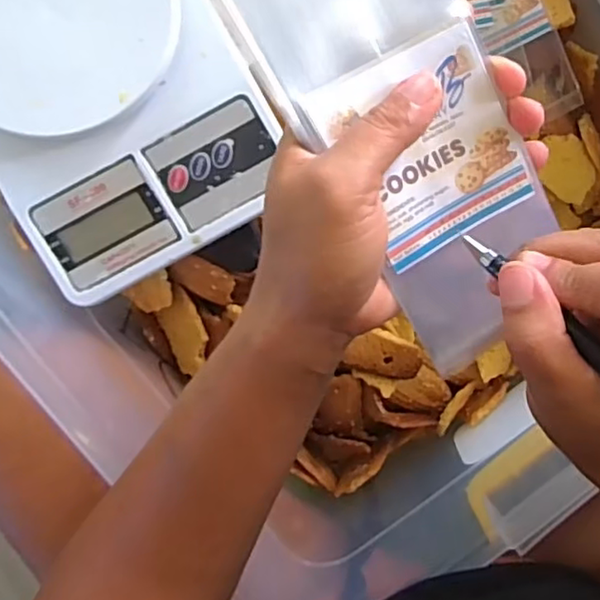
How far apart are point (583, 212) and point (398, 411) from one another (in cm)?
21.2

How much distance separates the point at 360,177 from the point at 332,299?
0.150ft

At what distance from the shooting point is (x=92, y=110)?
1.188ft

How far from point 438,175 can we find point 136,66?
0.203 meters

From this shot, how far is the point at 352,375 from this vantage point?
1.467 ft

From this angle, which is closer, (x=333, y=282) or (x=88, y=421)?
(x=333, y=282)

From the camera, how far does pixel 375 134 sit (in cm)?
21.3

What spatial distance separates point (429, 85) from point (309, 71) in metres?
0.044

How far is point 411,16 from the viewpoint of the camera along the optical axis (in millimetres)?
217

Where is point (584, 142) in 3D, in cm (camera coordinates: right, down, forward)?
(20.9, -11.5, 41.5)

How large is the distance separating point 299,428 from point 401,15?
0.174 meters

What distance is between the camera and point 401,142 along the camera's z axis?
215 millimetres

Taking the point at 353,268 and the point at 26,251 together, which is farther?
the point at 26,251

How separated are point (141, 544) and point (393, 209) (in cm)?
18.1

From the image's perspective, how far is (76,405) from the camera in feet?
1.210

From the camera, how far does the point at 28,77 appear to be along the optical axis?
36.9cm

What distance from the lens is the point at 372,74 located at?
0.224 metres

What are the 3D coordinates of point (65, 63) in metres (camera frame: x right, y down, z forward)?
(-0.125, -0.133, 0.364)

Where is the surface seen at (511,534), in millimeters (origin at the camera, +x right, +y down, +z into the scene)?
(125, 135, 366)

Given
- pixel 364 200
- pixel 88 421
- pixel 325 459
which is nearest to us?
pixel 364 200

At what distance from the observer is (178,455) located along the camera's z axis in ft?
0.938

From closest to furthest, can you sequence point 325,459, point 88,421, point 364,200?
point 364,200 → point 88,421 → point 325,459
